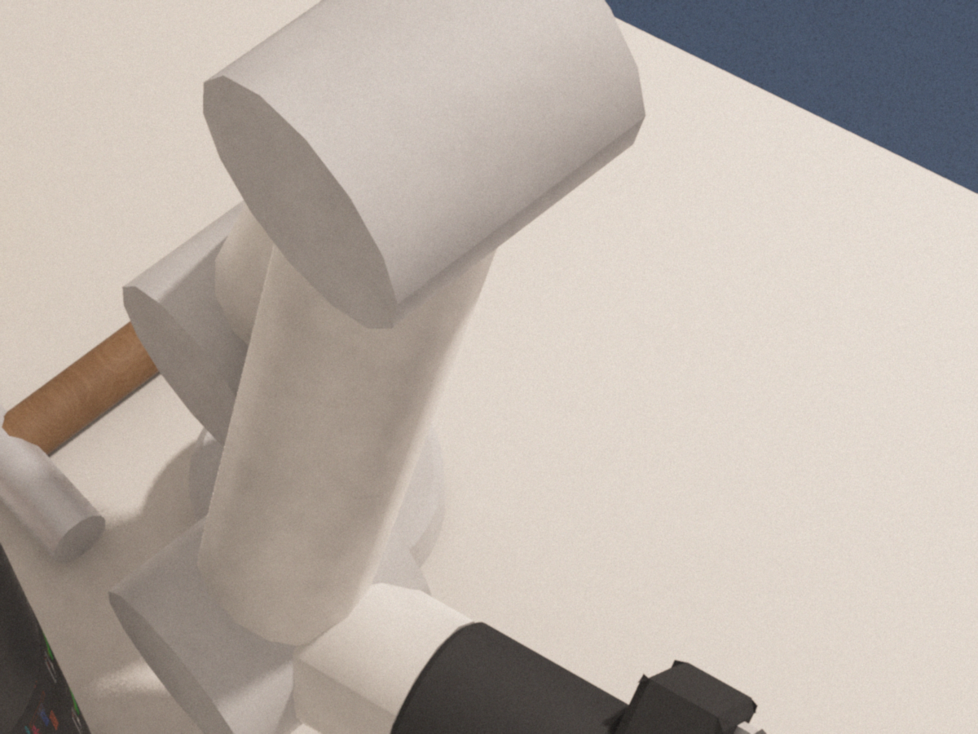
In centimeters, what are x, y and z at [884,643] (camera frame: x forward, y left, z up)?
(94.5, -16.2, -11.3)

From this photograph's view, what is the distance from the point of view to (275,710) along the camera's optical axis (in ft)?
2.631

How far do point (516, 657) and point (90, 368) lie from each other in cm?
28.1

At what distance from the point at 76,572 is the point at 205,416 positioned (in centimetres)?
15.7

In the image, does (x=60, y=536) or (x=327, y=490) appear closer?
(x=327, y=490)

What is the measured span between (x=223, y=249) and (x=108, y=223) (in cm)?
28.6

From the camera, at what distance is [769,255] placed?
103.7cm

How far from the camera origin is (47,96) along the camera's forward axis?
42.76 inches

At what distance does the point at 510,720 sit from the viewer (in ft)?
2.536

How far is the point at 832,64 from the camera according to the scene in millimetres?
2088

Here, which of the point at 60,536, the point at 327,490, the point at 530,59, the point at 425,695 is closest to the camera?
the point at 530,59

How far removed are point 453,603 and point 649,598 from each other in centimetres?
8.1

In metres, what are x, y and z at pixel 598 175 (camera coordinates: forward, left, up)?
(1.060, -0.050, 0.088)

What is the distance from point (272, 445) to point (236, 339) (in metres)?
0.091

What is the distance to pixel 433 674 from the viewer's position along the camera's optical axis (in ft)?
2.571

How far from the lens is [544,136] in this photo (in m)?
0.591

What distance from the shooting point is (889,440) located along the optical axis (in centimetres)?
99.1

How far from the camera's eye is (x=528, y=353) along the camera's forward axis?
101.4 centimetres

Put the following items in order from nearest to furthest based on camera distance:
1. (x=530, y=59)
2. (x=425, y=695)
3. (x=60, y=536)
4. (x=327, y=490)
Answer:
1. (x=530, y=59)
2. (x=327, y=490)
3. (x=425, y=695)
4. (x=60, y=536)

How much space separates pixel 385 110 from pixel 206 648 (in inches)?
10.93

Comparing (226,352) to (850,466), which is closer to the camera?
(226,352)

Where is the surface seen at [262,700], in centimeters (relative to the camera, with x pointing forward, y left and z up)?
(79.6, 7.8, -11.5)

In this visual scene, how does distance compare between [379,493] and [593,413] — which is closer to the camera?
[379,493]
